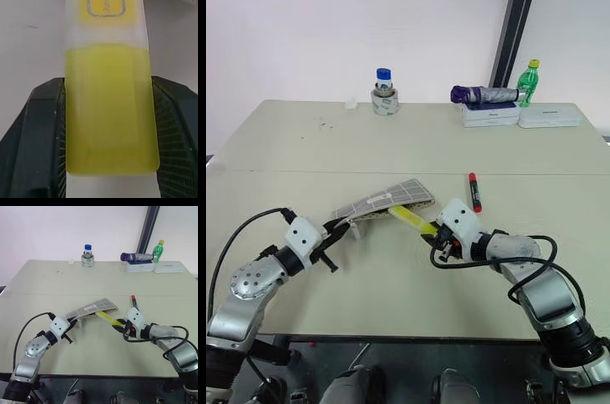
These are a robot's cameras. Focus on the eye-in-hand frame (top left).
the spot at [143, 27] depth (from camera)	3.9 in
the highlighter seen at [106, 11] depth (from camera)	3.8 in
the spot at [93, 57] depth (from camera)	3.6 in
